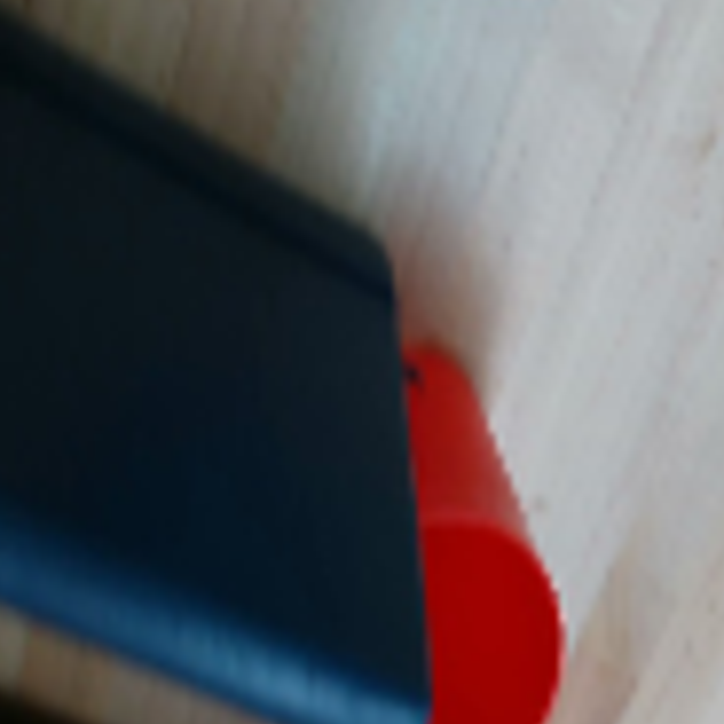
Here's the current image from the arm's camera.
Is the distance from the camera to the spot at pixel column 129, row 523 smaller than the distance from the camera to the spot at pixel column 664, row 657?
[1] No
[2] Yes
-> [2] Yes
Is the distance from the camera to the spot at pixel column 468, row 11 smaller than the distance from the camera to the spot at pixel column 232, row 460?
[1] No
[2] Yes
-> [1] No
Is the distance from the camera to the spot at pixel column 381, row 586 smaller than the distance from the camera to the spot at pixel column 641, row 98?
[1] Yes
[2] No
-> [1] Yes
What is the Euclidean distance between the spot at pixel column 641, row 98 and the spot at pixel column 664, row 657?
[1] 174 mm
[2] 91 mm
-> [1] 174 mm
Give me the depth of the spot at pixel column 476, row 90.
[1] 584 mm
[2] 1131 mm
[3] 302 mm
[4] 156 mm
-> [3] 302 mm
